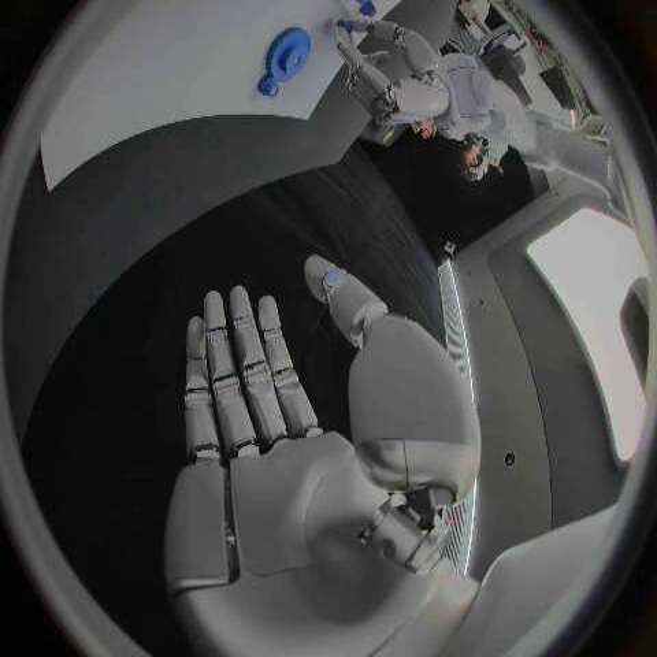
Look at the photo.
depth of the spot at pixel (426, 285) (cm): 185
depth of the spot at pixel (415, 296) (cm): 153
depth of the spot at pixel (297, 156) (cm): 38
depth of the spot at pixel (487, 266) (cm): 165
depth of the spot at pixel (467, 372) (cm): 138
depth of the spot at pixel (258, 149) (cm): 25
